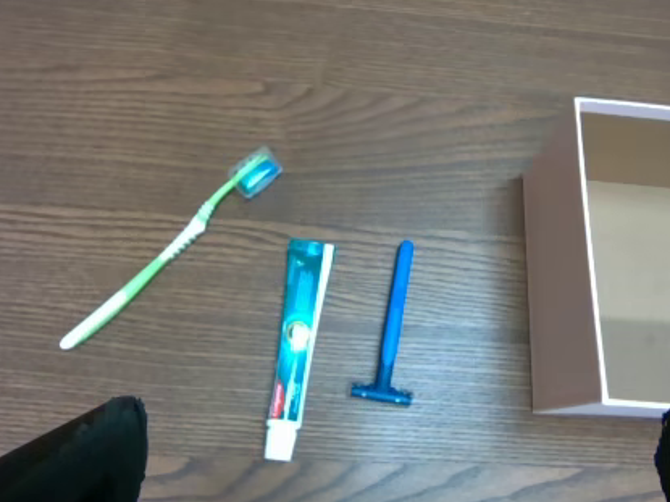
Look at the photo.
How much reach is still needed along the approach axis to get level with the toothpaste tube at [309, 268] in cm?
24.7 cm

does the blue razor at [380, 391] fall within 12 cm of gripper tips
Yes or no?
no

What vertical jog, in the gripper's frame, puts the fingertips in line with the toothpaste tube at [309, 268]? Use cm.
10.7 cm down

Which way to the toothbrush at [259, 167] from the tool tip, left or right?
left

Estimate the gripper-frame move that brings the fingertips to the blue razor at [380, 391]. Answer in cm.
1.6 cm left, 16.7 cm down and 19.2 cm forward

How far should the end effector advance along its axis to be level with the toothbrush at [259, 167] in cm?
29.8 cm

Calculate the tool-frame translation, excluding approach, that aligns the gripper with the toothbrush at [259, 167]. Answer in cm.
10.8 cm left and 5.0 cm down

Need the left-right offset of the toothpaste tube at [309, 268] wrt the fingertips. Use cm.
6.7 cm left

